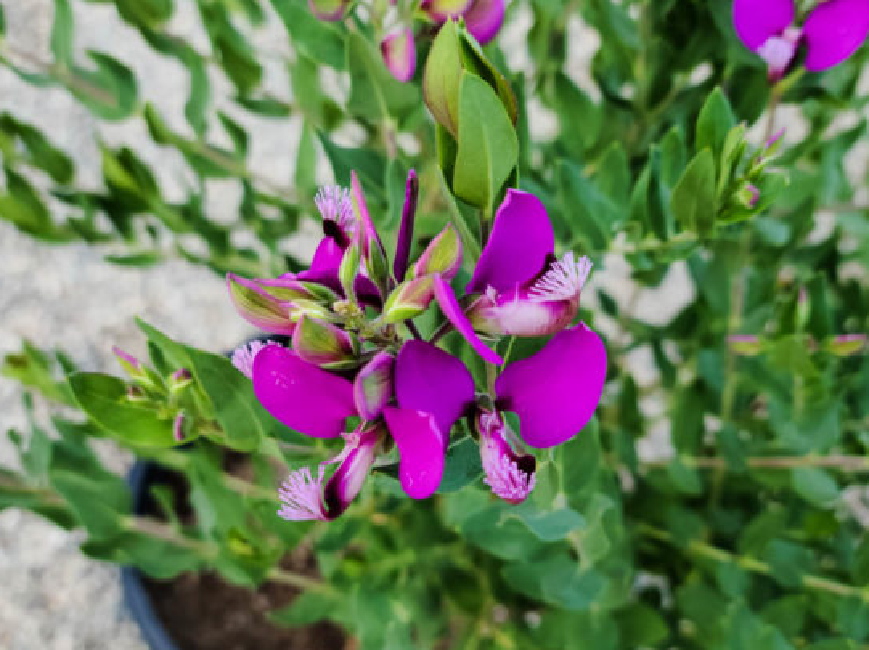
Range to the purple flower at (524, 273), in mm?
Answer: 295mm
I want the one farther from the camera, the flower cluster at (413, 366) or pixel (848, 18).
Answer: Pixel (848, 18)
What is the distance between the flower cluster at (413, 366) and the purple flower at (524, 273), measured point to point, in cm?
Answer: 2.5cm
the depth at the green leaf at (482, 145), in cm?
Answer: 28.3cm
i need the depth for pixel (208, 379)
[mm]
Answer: 352mm
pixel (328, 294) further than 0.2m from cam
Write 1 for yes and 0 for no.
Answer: 1
